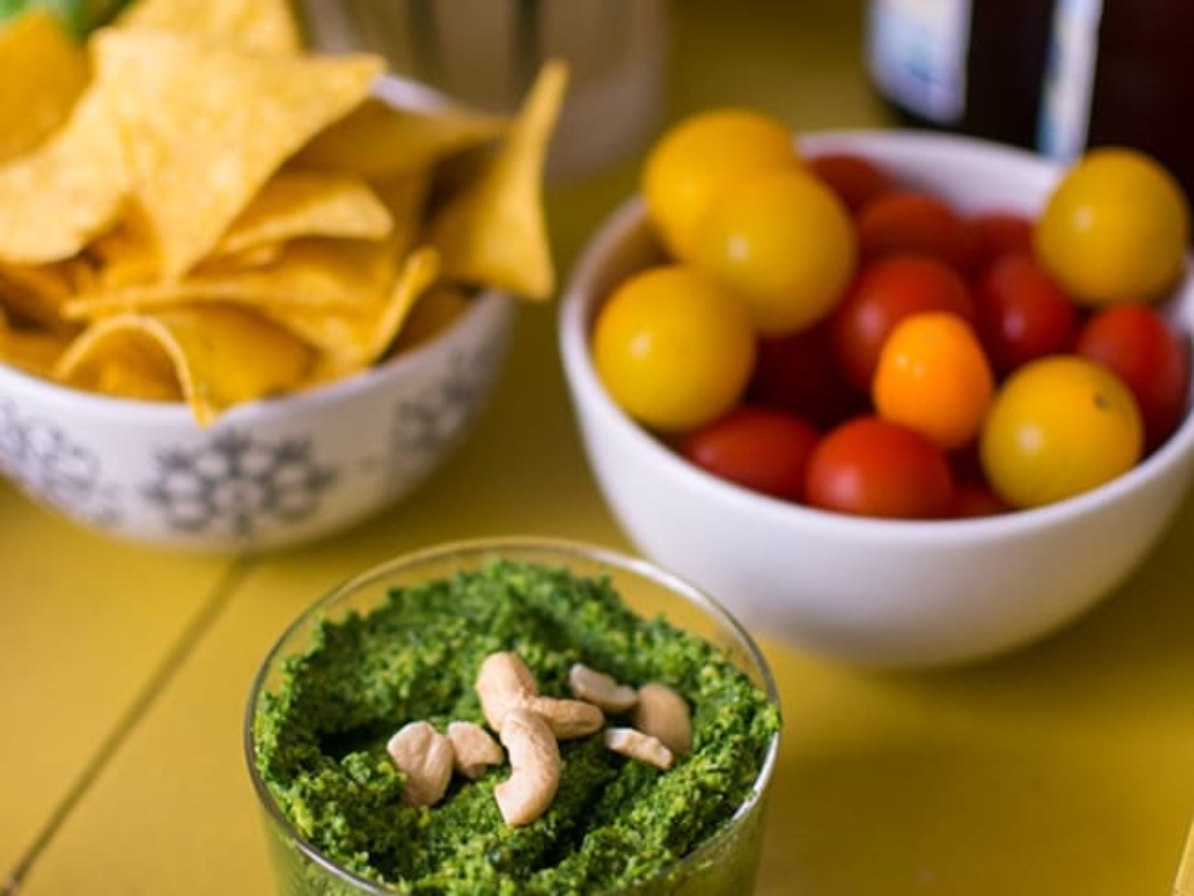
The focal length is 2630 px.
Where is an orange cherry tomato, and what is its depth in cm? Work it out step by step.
Location: (934, 379)
Endpoints: (913, 314), (957, 447)
Apparent size = sqrt((957 - 913)^2 + (447 - 314)^2) = 140 px
True size: about 2.3 cm
Depth = focal length * true size / apparent size = 2630 * 2.3 / 140 = 43.2 cm
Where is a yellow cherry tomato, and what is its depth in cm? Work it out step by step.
Location: (779, 246)
Endpoints: (735, 186), (827, 313)
Apparent size = sqrt((827 - 735)^2 + (313 - 186)^2) = 157 px
True size: about 2.6 cm
Depth = focal length * true size / apparent size = 2630 * 2.6 / 157 = 43.6 cm
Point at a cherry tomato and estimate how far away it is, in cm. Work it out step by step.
Location: (1058, 430)
Endpoints: (985, 470), (1130, 392)
Apparent size = sqrt((1130 - 985)^2 + (470 - 392)^2) = 165 px
True size: about 2.7 cm
Depth = focal length * true size / apparent size = 2630 * 2.7 / 165 = 43.0 cm
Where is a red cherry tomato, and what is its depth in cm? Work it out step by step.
Location: (878, 472)
Endpoints: (809, 461), (952, 481)
Apparent size = sqrt((952 - 809)^2 + (481 - 461)^2) = 144 px
True size: about 2.3 cm
Depth = focal length * true size / apparent size = 2630 * 2.3 / 144 = 42.0 cm
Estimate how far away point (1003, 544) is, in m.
0.412
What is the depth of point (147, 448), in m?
0.437
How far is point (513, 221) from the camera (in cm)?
46.4
